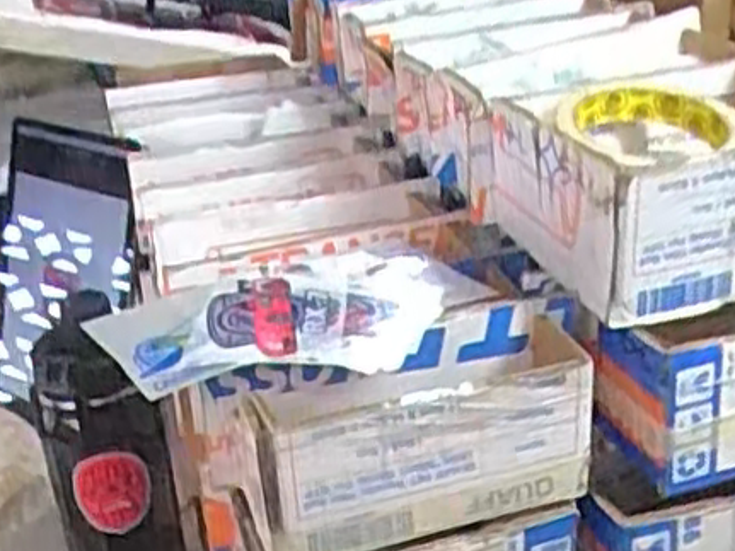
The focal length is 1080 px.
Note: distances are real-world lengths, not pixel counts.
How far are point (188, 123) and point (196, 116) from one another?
0.52 inches

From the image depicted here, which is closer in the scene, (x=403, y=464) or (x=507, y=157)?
(x=403, y=464)

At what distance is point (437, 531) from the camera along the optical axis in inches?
19.15

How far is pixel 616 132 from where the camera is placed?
590 mm

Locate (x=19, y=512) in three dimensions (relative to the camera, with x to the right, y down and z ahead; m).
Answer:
(-0.259, 0.176, 0.797)

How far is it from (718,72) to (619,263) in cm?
18.7

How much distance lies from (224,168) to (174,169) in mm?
36

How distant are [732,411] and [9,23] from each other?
47.57 inches

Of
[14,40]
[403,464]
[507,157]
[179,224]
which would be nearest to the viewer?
[403,464]

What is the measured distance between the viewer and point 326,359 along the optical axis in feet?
1.567

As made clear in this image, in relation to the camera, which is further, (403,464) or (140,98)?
(140,98)

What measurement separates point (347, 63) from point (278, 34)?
914 mm

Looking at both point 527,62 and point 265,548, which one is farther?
point 527,62

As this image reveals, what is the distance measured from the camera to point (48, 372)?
2.190 ft

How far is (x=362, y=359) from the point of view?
490 mm

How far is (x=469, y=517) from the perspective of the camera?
0.490 meters

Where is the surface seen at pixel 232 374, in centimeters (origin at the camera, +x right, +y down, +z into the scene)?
(-6.1, 4.5, 49.1)

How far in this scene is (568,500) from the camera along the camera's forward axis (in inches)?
19.98

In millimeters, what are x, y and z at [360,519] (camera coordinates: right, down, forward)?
(-3, 107, 470)

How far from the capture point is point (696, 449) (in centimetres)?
50.7

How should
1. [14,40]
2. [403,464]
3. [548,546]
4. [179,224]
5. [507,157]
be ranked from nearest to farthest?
[403,464] → [548,546] → [507,157] → [179,224] → [14,40]

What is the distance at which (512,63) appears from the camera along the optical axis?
630mm

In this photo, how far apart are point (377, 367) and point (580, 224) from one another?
0.383 feet
